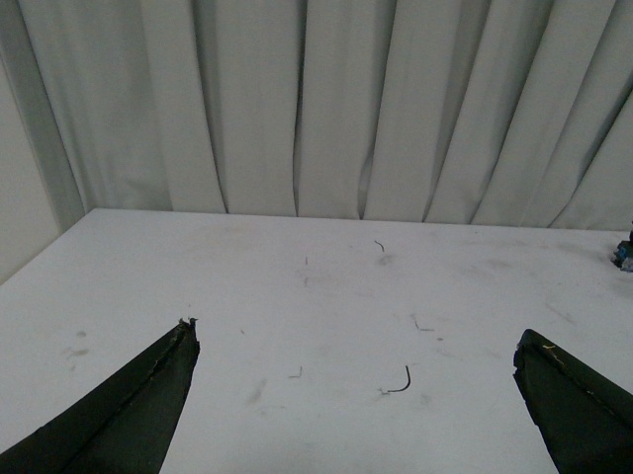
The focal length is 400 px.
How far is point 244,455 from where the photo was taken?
0.331 metres

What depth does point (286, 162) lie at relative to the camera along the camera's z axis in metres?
0.627

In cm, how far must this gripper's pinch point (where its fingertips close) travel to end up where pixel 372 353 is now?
35.3

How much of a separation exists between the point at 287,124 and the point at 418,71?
199mm

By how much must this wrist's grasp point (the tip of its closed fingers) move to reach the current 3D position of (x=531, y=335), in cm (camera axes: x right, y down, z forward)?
(4.3, 0.1, -0.6)

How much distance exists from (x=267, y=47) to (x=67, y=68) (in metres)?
0.291

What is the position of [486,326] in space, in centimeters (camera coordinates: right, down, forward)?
(20.7, 10.3, 48.2)

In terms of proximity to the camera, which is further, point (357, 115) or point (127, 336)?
point (357, 115)

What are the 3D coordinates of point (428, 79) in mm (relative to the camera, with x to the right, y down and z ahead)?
(153, -224, 537)

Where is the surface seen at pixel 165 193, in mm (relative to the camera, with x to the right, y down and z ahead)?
(-263, -86, 682)

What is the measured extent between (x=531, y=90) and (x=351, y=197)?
0.991ft

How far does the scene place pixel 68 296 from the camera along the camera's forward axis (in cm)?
49.8

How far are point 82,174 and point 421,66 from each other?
1.851ft

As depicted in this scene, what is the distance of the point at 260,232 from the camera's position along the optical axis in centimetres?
65.0

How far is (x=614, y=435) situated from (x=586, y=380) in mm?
11

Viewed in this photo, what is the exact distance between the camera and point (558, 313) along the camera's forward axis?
508 mm

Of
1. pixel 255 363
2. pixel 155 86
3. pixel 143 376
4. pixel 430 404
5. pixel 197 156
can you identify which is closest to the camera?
pixel 143 376

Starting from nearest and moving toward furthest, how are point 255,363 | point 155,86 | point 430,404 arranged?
point 430,404 < point 255,363 < point 155,86

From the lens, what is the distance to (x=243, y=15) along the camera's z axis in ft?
1.639

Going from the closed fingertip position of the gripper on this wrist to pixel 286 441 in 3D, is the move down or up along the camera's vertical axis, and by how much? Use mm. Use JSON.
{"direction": "down", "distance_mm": 153}

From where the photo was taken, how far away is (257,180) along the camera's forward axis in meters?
0.650

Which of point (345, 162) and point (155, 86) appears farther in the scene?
point (345, 162)

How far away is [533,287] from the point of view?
551 millimetres

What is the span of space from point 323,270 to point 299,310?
0.306ft

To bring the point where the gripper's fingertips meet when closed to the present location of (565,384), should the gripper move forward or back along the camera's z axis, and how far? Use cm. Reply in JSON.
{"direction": "back", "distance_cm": 1.9}

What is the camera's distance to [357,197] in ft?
2.207
